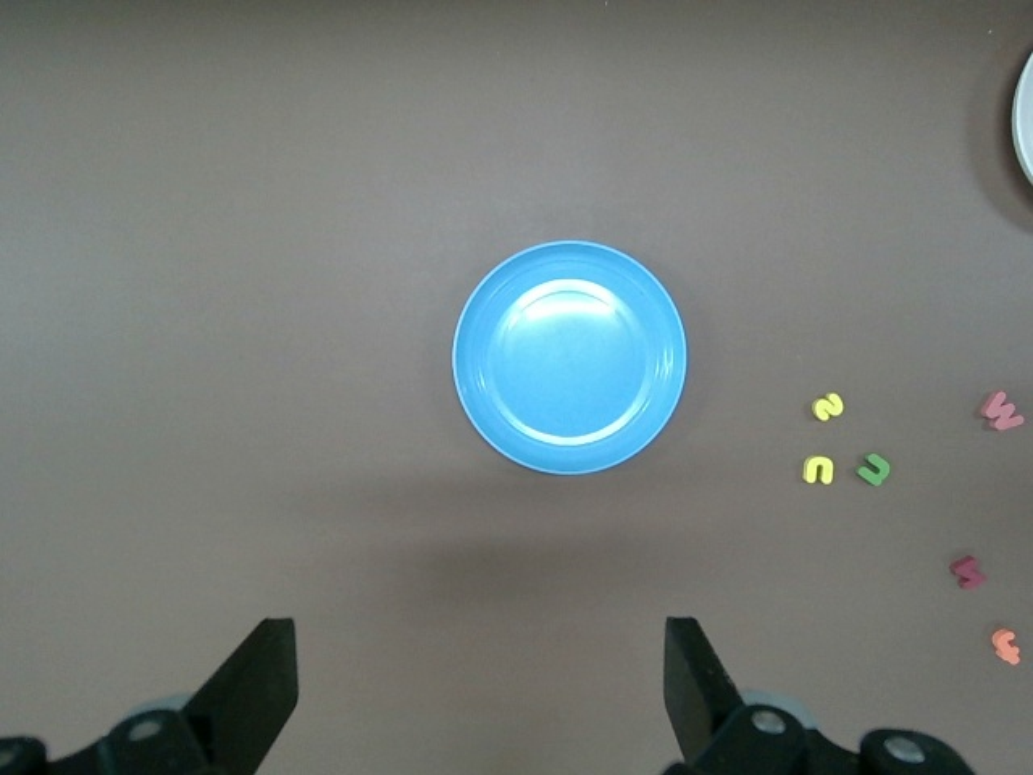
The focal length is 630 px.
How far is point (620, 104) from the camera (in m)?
0.534
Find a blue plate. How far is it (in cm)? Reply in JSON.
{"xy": [568, 351], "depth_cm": 54.4}
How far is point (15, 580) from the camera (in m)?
0.572
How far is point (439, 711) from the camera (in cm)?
57.9
